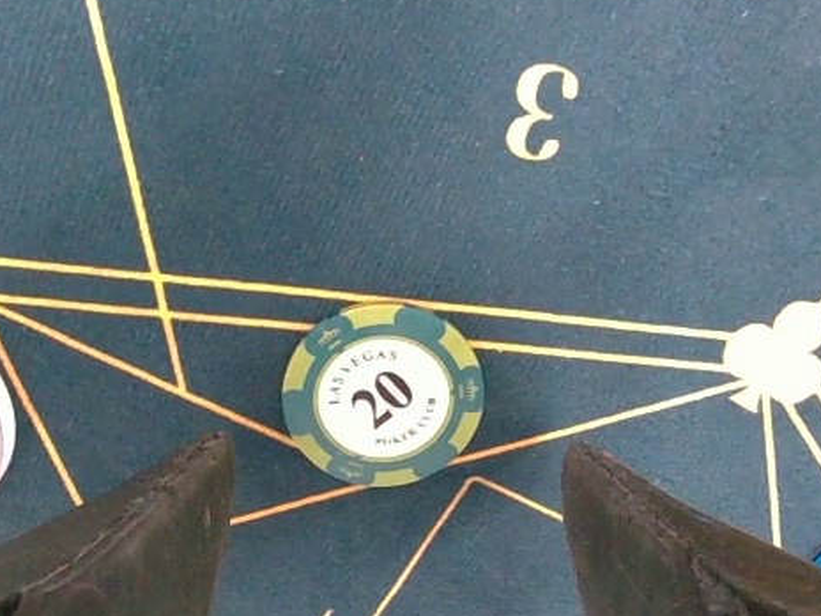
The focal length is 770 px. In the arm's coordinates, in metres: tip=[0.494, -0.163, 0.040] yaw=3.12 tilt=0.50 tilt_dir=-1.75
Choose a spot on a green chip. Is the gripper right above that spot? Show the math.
Green chip: at (384, 372)
Where the gripper would land: (391, 440)
Gap right in the picture ≈ 0.000 m
Gap up in the picture ≈ 0.015 m
Picture right, in the arm's axes = (cos(yaw), sin(yaw)) = (cos(3.12), sin(3.12)) = (-1.000, 0.022)
Picture up, in the arm's axes = (-sin(yaw), cos(yaw)) = (-0.022, -1.000)
Move = gap right × picture right + gap up × picture up = 0.000 × (-1.000, 0.022) + 0.015 × (-0.022, -1.000) = (0.000, -0.015) m
New position = tip + move = (0.494, -0.163) + (0.000, -0.015) = (0.494, -0.178) m
Distance to move = √(0.000² + (-0.015)²) = 0.015 m
Lined up (within 0.02 m)? 0.015 < 0.02, so yes
